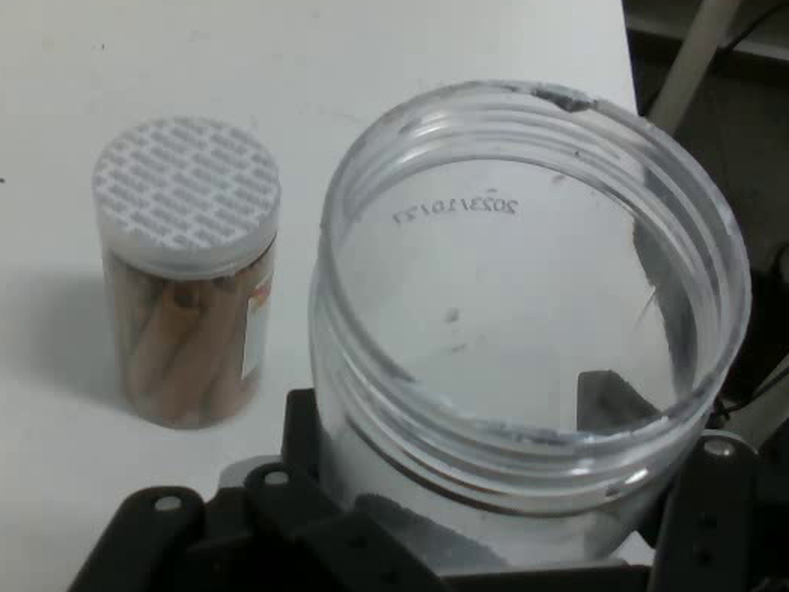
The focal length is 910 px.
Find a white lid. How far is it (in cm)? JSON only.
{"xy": [184, 187], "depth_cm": 30.8}
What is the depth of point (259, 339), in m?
0.36
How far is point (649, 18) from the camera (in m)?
1.16
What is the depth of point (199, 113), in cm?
50.4
